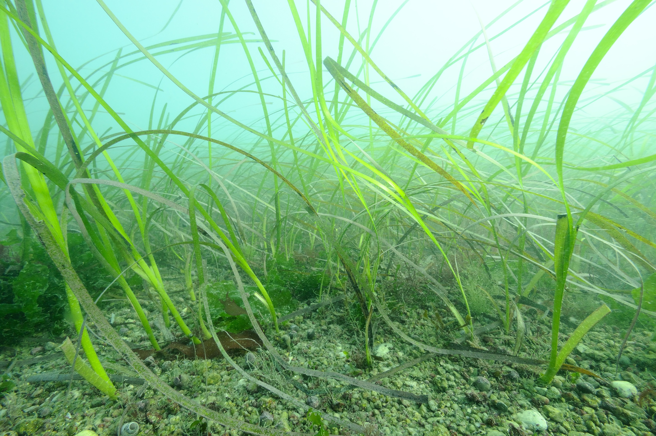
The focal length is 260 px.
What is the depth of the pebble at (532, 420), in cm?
22.3
